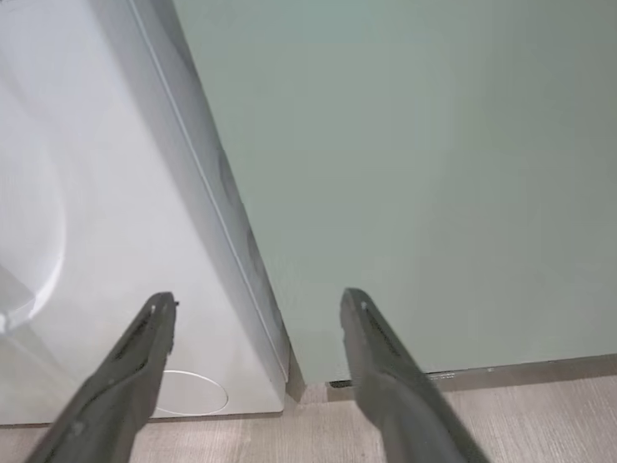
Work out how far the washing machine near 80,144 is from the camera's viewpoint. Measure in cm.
24.5 cm

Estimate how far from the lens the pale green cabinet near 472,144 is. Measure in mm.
268 mm

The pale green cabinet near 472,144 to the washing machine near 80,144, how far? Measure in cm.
25.0 cm

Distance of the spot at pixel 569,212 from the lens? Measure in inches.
12.2 in

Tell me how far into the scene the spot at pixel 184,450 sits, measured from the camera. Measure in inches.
19.7 in

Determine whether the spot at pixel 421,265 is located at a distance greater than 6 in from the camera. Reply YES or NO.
YES

